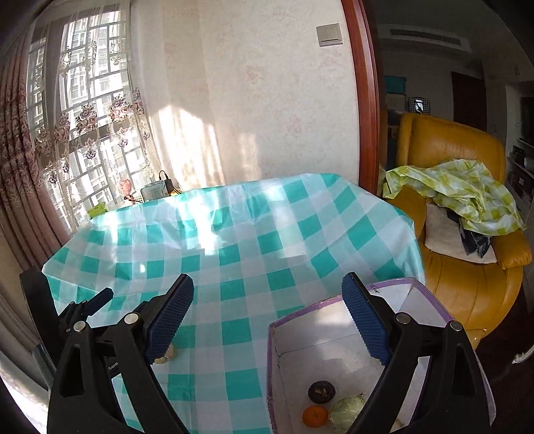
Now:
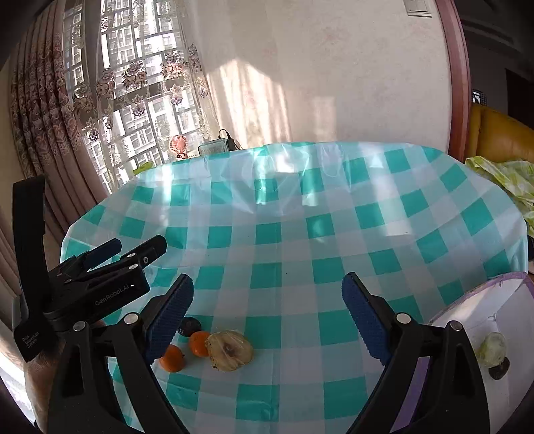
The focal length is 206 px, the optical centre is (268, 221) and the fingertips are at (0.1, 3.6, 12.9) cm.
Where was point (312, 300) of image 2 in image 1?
[218, 313]
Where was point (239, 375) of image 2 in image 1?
[168, 368]
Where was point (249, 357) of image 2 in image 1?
[172, 354]
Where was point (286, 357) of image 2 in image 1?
[198, 353]
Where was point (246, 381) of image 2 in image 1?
[173, 372]
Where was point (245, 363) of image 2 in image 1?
[169, 357]
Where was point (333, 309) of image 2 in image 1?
[232, 318]
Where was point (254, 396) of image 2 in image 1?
[178, 382]
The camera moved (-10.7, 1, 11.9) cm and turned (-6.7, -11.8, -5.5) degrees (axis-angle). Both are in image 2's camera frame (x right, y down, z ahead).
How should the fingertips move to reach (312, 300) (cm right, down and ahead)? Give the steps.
Same point in image 1: (218, 313)
Lens distortion: too large to triangulate
Estimated depth ~ 30.8 cm
Right of the camera ~ 7.1 cm
Down from the camera ~ 12.7 cm
From the fingertips = (right, down, depth) - fingertips = (7.1, 12.7, 30.8) - (0.1, 3.6, 12.9) = (7.0, 9.1, 17.9) cm
Between the fingers? no
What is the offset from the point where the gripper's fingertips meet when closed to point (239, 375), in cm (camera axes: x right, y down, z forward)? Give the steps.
Same point in image 1: (168, 368)
Lens distortion: too large to triangulate
Estimated depth ~ 22.4 cm
Right of the camera ~ -4.1 cm
Down from the camera ~ 21.3 cm
From the fingertips = (right, down, depth) - fingertips = (-4.1, 21.3, 22.4) - (0.1, 3.6, 12.9) = (-4.2, 17.7, 9.5) cm
Between the fingers? no
